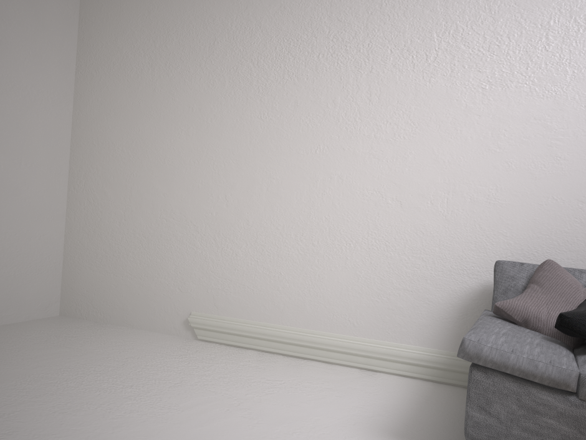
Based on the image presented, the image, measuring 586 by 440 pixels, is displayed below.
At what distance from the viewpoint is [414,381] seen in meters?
3.20

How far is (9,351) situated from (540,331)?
2933mm

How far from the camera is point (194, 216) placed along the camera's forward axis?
12.9ft

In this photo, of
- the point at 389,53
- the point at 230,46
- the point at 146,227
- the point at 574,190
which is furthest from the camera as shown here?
the point at 146,227

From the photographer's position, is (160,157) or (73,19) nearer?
(160,157)

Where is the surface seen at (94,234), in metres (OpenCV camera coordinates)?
(-1.52, 0.11, 4.32)

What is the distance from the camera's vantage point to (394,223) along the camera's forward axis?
11.0 ft

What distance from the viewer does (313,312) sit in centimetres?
355

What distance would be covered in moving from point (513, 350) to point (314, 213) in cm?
178

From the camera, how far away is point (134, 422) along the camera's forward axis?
92.8 inches

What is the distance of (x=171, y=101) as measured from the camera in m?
4.05

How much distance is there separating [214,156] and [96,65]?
1305 mm

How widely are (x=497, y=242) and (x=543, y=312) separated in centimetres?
73

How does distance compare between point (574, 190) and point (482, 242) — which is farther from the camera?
point (482, 242)

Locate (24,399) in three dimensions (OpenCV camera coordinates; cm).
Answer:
(-122, 81, 256)

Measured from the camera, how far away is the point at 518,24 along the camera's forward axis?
307 cm

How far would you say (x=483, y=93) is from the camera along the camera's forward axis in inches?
124

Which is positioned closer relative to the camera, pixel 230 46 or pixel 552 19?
pixel 552 19

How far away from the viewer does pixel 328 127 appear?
3.54 meters

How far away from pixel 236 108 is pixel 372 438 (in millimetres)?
2375

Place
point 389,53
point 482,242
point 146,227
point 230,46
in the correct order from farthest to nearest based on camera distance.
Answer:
point 146,227
point 230,46
point 389,53
point 482,242

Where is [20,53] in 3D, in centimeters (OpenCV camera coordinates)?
(-191, -117, 400)

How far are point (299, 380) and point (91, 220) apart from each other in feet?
7.24
